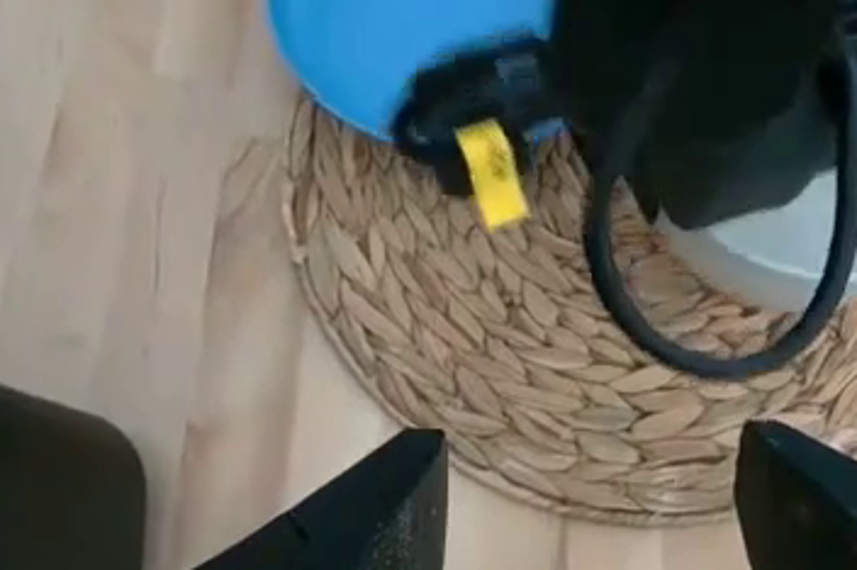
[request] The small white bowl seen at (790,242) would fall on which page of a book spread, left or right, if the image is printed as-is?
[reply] right
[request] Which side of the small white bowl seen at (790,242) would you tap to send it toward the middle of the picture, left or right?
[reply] right
